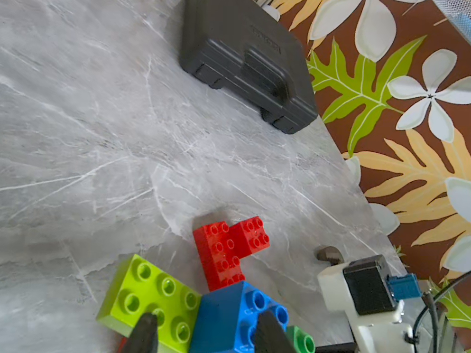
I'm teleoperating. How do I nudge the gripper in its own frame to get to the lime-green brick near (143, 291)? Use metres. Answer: 0.033 meters to the left, then 0.049 meters down, then 0.056 meters forward
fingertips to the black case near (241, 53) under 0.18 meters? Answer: no
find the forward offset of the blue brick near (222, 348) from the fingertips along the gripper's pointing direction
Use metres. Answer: 0.033 meters
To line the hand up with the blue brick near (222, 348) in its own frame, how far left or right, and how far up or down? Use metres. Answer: 0.008 meters to the right, then 0.059 meters down
